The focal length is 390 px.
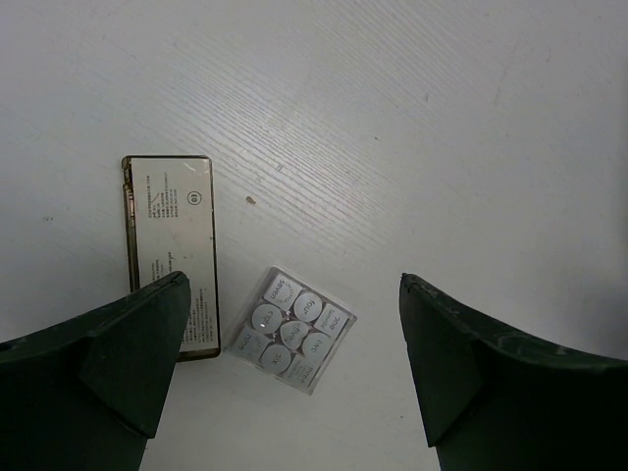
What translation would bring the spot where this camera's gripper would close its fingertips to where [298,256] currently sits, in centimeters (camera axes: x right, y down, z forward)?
(0.0, -0.5, 11.8)

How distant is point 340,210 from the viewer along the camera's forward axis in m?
0.273

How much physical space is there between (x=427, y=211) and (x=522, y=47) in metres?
0.155

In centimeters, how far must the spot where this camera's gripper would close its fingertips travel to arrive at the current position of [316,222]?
12.3

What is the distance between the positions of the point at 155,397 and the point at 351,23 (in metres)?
0.258

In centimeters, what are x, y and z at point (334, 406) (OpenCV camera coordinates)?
(2.0, 12.4, 28.3)

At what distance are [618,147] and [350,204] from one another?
0.263 meters

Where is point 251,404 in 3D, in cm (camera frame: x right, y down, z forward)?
(-3.8, 11.4, 26.5)

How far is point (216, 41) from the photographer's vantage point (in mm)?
241

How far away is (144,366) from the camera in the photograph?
0.358 feet

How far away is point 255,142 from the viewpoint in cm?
25.3

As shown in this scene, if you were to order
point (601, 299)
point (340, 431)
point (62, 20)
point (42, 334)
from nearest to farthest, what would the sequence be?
point (42, 334) < point (62, 20) < point (340, 431) < point (601, 299)

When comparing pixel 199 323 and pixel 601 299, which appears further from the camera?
pixel 601 299

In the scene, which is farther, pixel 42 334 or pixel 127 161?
pixel 127 161

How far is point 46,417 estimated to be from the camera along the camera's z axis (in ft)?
0.228

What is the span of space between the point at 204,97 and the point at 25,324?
0.567 feet

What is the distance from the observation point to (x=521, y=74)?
306mm

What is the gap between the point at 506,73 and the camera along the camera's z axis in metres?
0.302

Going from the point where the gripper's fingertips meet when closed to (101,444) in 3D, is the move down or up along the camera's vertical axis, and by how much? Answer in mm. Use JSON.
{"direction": "down", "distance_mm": 31}

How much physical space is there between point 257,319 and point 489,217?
20.0cm

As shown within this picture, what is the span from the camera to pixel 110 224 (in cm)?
23.2

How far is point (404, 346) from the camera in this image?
296mm

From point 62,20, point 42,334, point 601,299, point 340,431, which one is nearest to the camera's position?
point 42,334

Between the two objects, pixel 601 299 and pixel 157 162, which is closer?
pixel 157 162

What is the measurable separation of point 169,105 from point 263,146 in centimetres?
6.3

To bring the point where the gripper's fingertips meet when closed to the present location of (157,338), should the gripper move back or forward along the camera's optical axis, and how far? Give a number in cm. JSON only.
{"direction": "back", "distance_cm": 3.2}

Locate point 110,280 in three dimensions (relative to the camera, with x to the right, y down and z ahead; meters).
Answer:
(-0.120, 0.025, 0.234)
